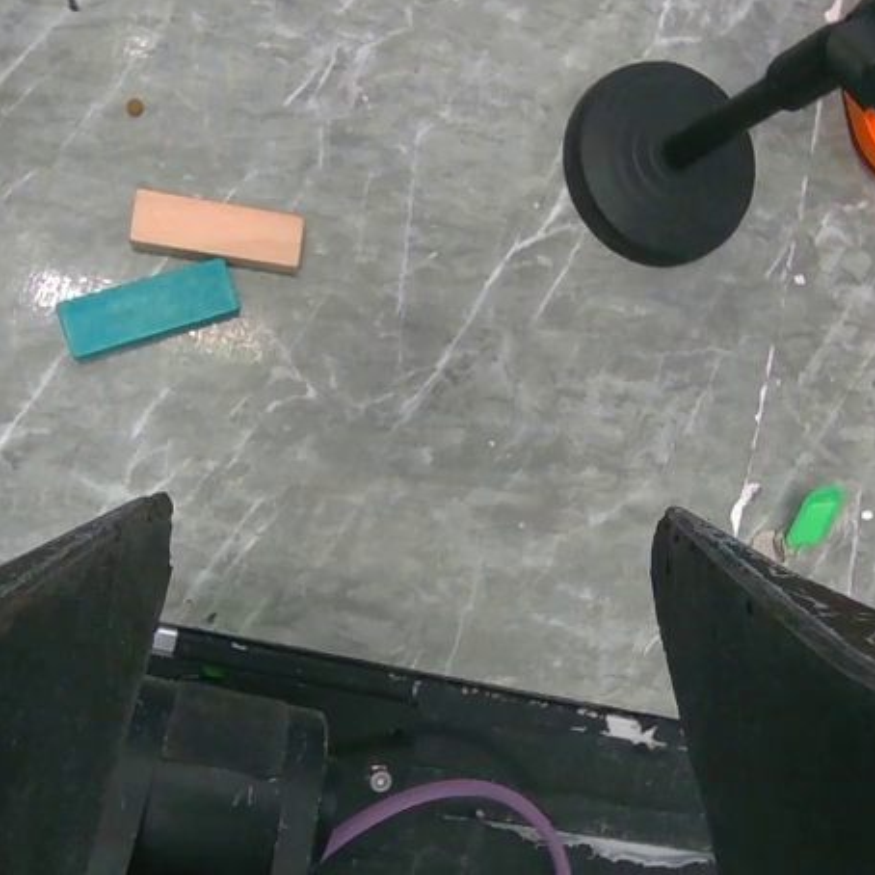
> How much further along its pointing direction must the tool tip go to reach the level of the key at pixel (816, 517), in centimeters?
Approx. 16.5 cm.
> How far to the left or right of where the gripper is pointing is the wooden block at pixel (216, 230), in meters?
Estimate: 0.099 m left.
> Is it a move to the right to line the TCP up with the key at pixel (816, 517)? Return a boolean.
True
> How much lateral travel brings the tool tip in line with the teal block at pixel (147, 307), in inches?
From here, 5.0 in left.
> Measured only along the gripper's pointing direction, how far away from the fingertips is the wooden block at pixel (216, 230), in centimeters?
22.3 cm more.
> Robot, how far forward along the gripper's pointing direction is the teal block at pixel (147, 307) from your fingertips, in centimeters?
19.0 cm from the fingertips.
